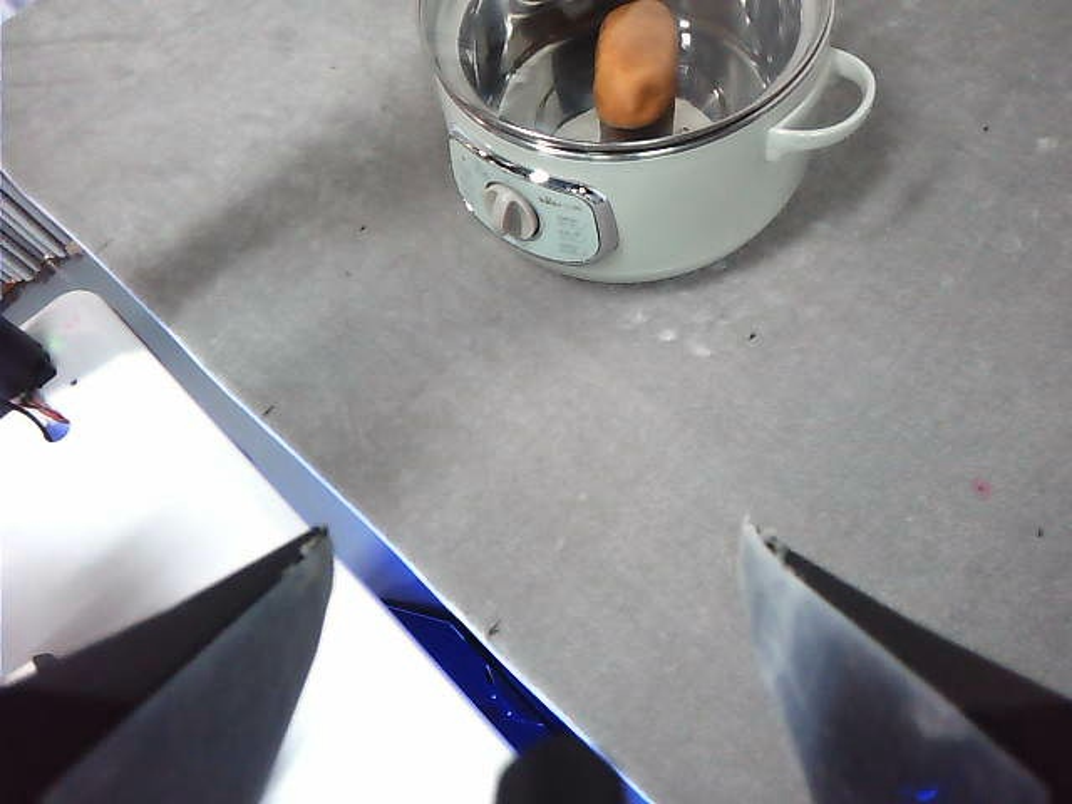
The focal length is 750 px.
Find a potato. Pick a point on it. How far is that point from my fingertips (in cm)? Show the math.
Where the fingertips would meet: pixel (548, 545), depth ≈ 13.4 cm
Potato: pixel (637, 64), depth ≈ 47.1 cm
Ahead = object depth − fingertip depth = 47.1 − 13.4 = 33.7 cm
Right of the fingertips ≈ 5.5 cm
Down from the fingertips ≈ -23.4 cm
Distance = √(ahead² + right² + down²) = √(33.7² + 5.5² + (-23.4)²) = 41.4 cm
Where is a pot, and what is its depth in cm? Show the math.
Pixel: (670, 201)
Edge pixels: (448, 142), (840, 142)
Apparent size = 840 − 448 = 392 px
Physical size ≈ 22.6 cm
Depth = focal length × physical size ÷ apparent size = 750 × 22.6 ÷ 392 = 43.2 cm
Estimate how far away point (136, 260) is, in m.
0.59
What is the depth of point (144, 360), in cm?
54.8
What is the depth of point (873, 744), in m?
0.09
